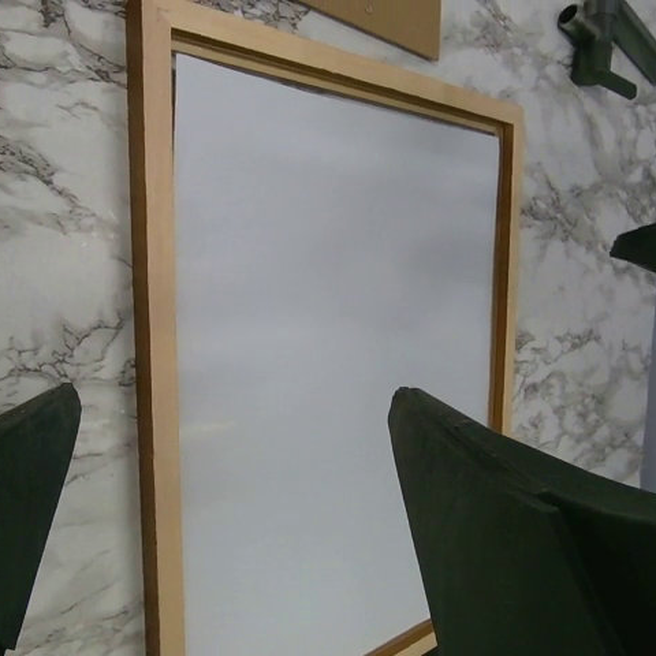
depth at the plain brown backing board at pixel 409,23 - 38cm
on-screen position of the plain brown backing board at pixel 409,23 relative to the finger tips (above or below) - above
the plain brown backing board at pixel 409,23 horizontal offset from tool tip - right 11cm
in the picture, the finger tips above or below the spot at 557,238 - below
